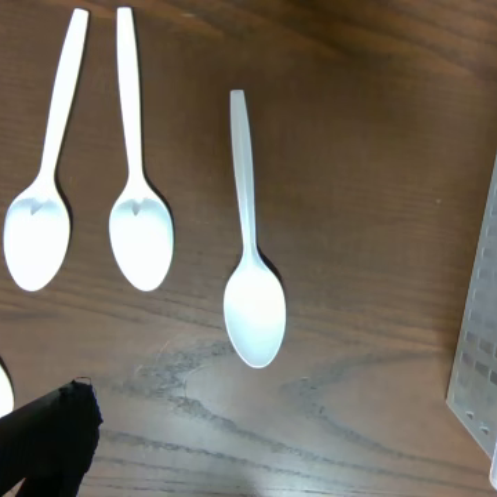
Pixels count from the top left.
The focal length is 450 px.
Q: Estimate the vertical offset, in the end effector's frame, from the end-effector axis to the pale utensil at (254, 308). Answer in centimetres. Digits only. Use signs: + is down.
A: 8.5
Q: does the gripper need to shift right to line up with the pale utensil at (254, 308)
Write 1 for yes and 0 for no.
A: 0
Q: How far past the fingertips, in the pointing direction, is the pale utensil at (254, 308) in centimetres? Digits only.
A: 16.5
